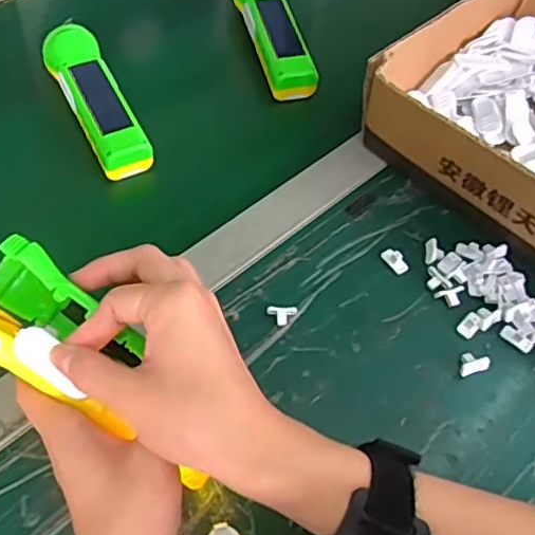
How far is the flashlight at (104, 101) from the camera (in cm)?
55.6
